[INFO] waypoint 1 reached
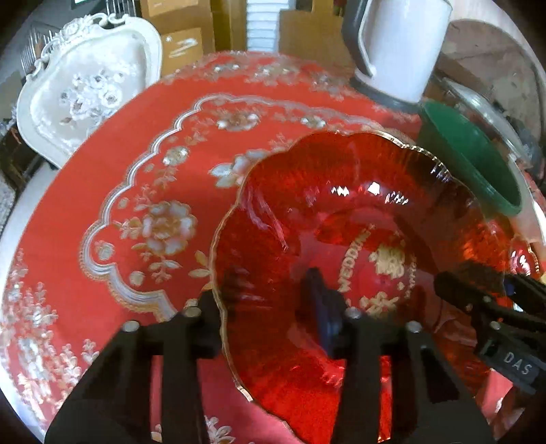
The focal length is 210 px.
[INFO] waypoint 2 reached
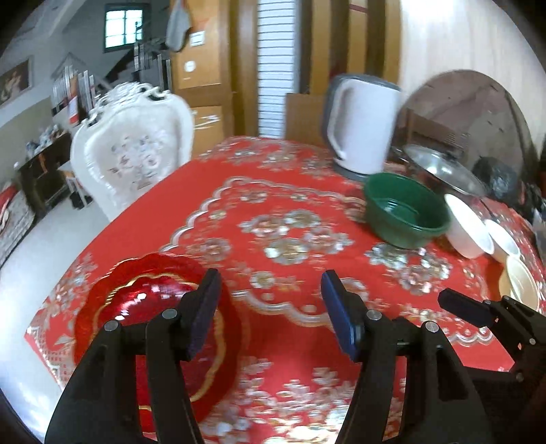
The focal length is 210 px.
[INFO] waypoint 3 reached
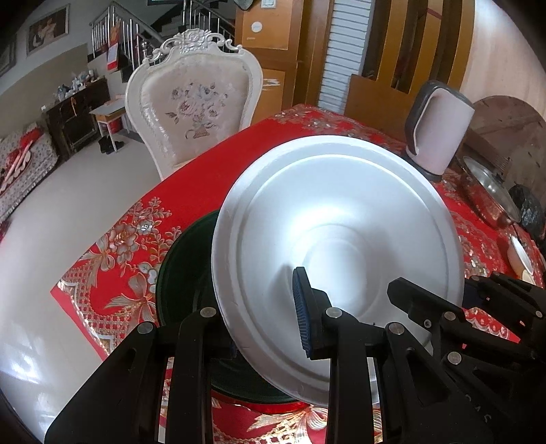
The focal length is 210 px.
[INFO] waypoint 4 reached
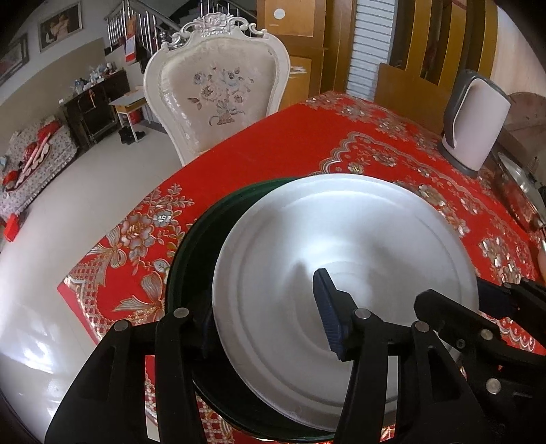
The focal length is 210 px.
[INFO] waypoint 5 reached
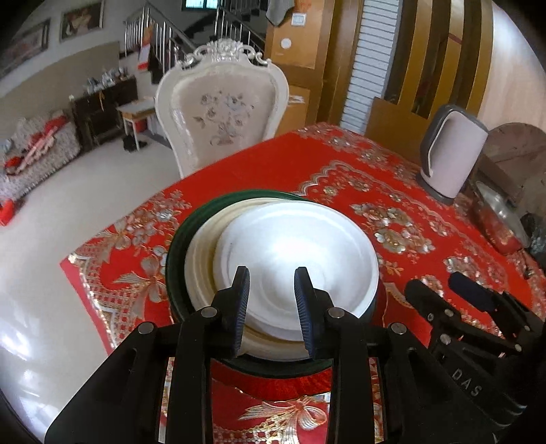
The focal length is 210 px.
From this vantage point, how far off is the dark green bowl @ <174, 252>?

Approximately 0.142 m

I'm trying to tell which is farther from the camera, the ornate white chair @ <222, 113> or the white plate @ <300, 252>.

The ornate white chair

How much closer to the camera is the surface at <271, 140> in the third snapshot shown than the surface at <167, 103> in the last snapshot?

0.098 m

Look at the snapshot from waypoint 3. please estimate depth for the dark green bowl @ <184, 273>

Approximately 0.139 m

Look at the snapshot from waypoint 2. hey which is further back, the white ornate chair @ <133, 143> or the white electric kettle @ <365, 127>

The white ornate chair

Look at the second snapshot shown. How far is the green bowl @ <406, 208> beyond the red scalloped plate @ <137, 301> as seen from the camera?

Approximately 0.161 m

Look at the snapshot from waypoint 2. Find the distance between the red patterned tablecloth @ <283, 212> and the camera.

Approximately 0.358 m

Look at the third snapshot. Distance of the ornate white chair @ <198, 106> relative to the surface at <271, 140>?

Approximately 0.363 m

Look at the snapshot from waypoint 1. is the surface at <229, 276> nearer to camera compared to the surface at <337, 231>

Yes

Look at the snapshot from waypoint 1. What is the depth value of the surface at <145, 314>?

Approximately 0.110 m

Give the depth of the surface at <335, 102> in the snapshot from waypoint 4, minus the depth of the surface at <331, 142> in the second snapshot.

0.083 m

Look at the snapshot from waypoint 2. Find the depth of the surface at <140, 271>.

Approximately 0.212 m

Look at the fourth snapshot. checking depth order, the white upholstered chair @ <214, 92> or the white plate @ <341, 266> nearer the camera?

The white plate

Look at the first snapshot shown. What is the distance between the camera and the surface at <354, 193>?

Approximately 0.150 m

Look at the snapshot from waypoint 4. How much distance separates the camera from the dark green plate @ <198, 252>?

Approximately 0.110 m

